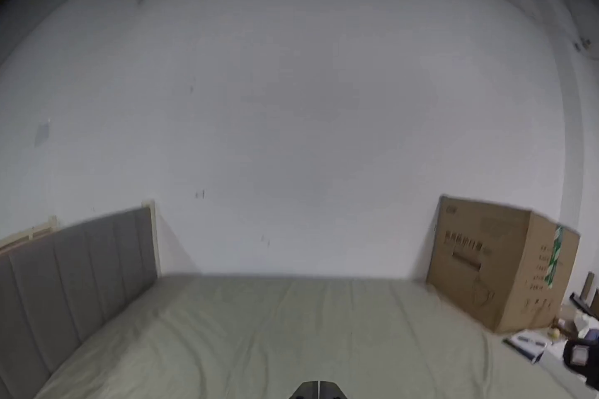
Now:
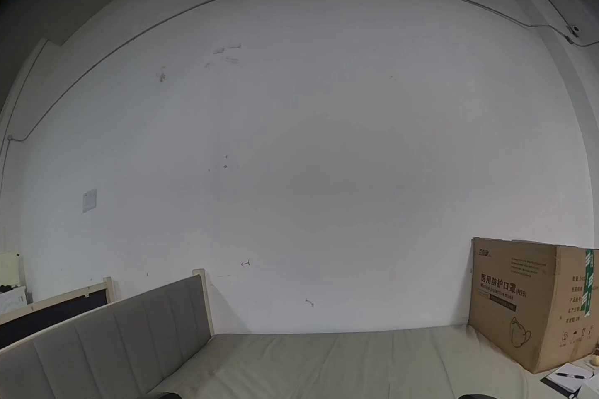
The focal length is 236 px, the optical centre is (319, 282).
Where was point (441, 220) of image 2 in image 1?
[412, 173]
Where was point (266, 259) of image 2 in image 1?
[222, 192]
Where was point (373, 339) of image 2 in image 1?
[331, 284]
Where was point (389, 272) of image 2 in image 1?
[353, 217]
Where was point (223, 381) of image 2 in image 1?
[169, 322]
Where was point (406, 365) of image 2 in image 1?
[367, 311]
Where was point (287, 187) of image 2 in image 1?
[254, 117]
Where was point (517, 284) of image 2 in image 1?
[484, 244]
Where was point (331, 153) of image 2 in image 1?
[308, 88]
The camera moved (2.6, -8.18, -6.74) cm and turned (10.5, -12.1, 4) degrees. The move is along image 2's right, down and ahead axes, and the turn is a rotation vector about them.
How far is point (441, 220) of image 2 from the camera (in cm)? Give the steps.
Same point in image 1: (412, 173)
Lens distortion: too large to triangulate
Depth: about 110.5 cm
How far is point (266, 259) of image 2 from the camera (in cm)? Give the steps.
Same point in image 1: (222, 192)
Lens distortion: too large to triangulate
Depth: about 120.7 cm
